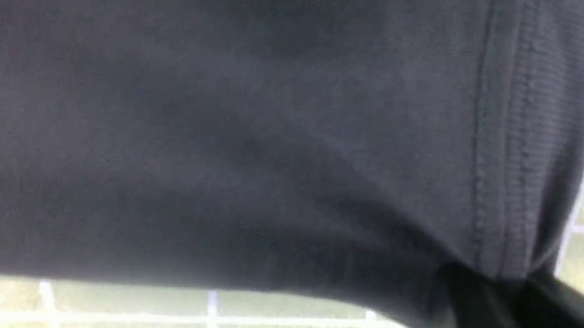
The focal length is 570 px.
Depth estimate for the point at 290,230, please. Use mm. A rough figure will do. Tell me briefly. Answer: The point at 290,230 sits 137 mm from the camera.
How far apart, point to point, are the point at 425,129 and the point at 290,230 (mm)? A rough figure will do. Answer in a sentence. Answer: The estimated distance from the point at 290,230 to the point at 425,129 is 40 mm.
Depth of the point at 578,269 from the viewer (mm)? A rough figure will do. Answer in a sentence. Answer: The image puts the point at 578,269 at a depth of 148 mm.
